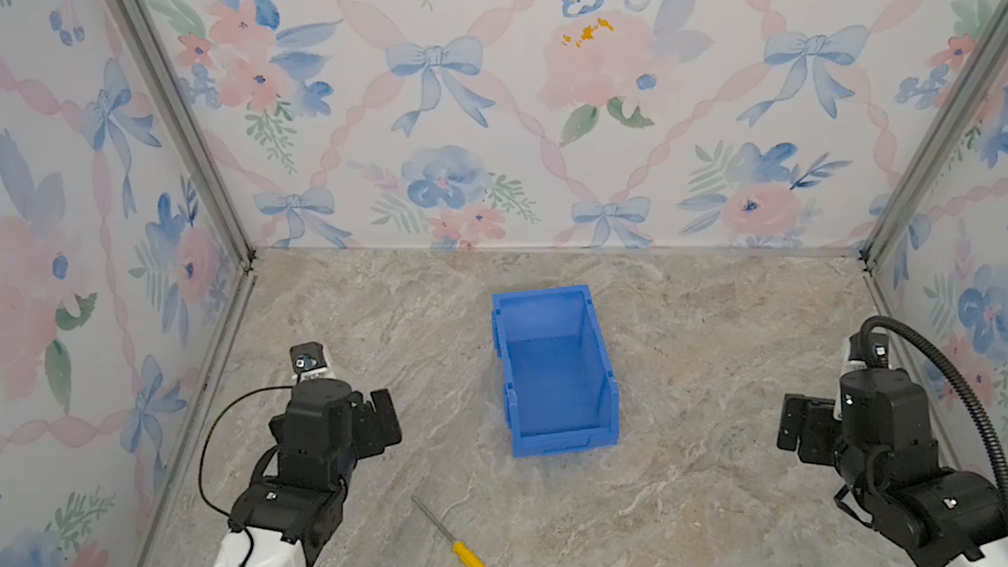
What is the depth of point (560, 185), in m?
1.15
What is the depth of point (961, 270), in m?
1.02
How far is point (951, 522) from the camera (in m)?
0.51
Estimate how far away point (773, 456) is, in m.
0.97
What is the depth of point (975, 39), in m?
0.94
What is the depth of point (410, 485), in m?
0.94
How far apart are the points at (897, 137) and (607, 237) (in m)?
0.50
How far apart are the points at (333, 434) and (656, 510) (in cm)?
49.2
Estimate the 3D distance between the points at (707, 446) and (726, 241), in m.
0.45
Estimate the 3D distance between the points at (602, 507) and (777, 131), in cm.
65.6
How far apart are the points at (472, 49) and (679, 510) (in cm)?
72.3
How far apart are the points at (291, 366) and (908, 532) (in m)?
0.60
